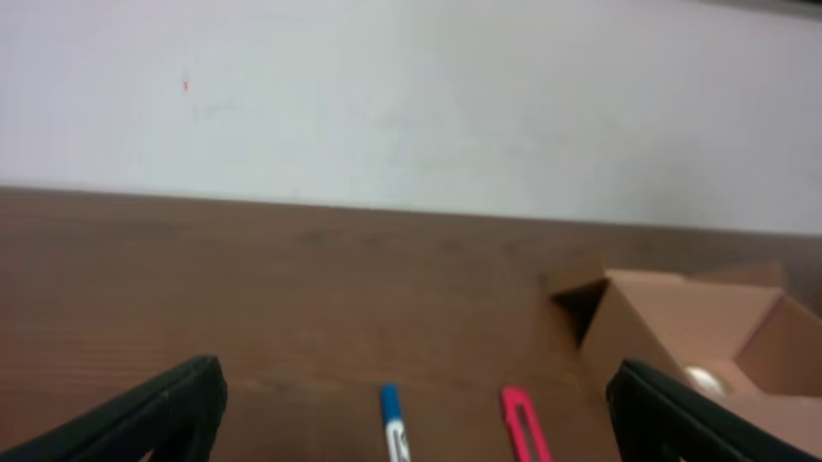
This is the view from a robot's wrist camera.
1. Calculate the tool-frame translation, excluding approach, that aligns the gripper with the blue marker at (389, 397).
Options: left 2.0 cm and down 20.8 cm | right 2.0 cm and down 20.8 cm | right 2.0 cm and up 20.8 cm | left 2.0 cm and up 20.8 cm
left 2.0 cm and down 20.8 cm
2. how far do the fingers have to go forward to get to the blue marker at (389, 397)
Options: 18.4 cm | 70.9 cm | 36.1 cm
18.4 cm
